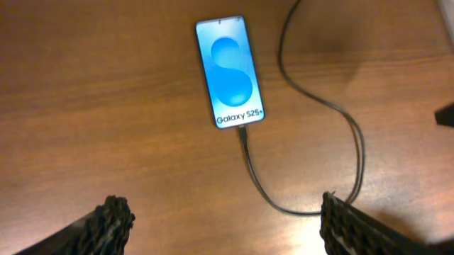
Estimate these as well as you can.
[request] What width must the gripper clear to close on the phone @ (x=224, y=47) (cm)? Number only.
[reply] 7.7
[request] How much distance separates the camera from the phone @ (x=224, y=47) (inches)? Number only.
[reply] 13.6
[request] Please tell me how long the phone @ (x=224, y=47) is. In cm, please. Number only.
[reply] 16.4
